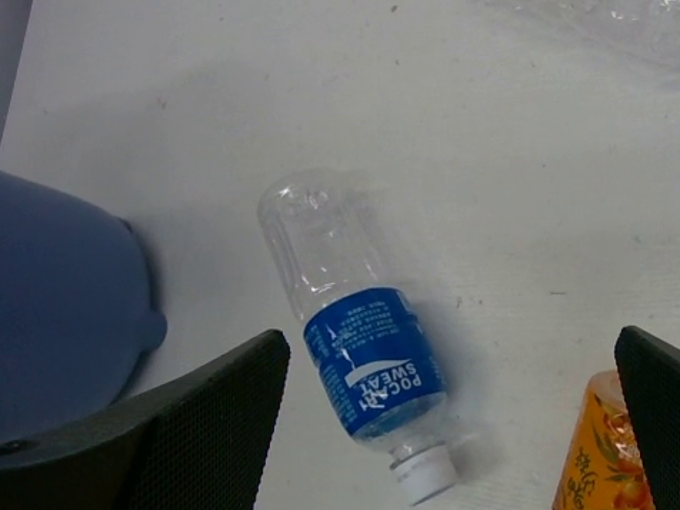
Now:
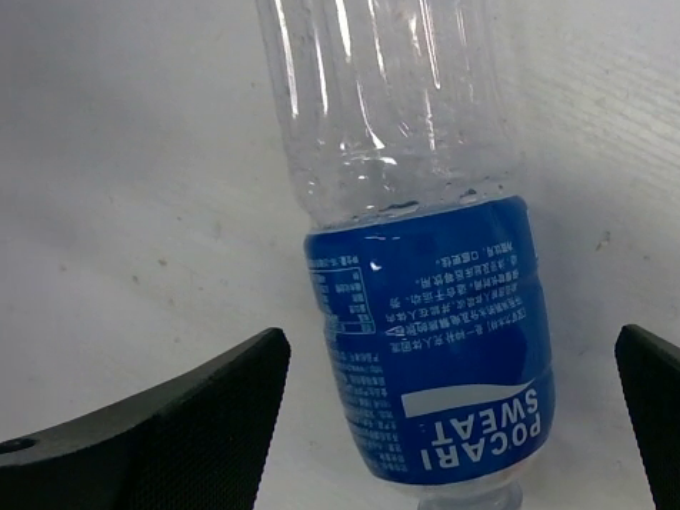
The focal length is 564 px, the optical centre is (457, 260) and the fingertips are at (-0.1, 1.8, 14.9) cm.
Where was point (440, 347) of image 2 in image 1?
[355, 349]
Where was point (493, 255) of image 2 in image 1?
[373, 306]
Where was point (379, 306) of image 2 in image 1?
[327, 341]
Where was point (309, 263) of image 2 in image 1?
[305, 343]
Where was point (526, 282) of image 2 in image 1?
[399, 318]
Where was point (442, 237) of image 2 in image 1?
[346, 304]
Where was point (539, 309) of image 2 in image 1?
[411, 328]
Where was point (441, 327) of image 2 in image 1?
[353, 340]
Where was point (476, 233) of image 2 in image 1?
[363, 300]
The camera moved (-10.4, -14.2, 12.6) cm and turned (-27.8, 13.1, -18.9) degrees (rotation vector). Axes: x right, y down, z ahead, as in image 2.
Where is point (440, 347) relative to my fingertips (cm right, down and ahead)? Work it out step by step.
Same point in image 1: (355, 349)
Lens distortion: small
With the camera's turn undone = (355, 349) rotated by (27.8, -13.1, 18.9) degrees = (224, -1)
Parallax in y = -1 - 347 = -348 px
Pixels from centre = -1 - 260 = -261 px
Depth = (focal length · move down - pixels from centre · move ahead) / parallax = (564 · (-14.2) - (-261) · 12.6) / (-348) = (-8008.8 - (-3288.6)) / (-348) = -4720.2 / (-348) = 13.6 cm
Right of the camera = (x - centre x) · depth / focal length = (440 - 457) · 13.6 / 564 = -0.4 cm
Down from the camera = (y - centre y) · depth / focal length = (347 - 260) · 13.6 / 564 = 2.1 cm
From the fingertips = (right, down, depth) - fingertips = (-0.4, 2.1, 13.6) - (-0.1, 1.8, 14.9) = (-0.3, 0.3, -1.3) cm
Between the fingers? yes
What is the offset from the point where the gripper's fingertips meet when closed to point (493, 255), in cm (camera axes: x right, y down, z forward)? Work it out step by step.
Same point in image 1: (373, 306)
Lens distortion: small
With the camera's turn undone = (373, 306) rotated by (27.8, -13.1, 18.9) degrees = (256, -45)
Parallax in y = -45 - 255 = -300 px
Pixels from centre = -45 - 260 = -305 px
Depth = (focal length · move down - pixels from centre · move ahead) / parallax = (564 · (-14.2) - (-305) · 12.6) / (-300) = (-8008.8 - (-3843)) / (-300) = -4165.8 / (-300) = 13.9 cm
Right of the camera = (x - centre x) · depth / focal length = (493 - 457) · 13.9 / 564 = 0.9 cm
Down from the camera = (y - centre y) · depth / focal length = (255 - 260) · 13.9 / 564 = -0.1 cm
From the fingertips = (right, down, depth) - fingertips = (0.9, -0.1, 13.9) - (-0.1, 1.8, 14.9) = (1.0, -1.9, -1.0) cm
Between the fingers? no
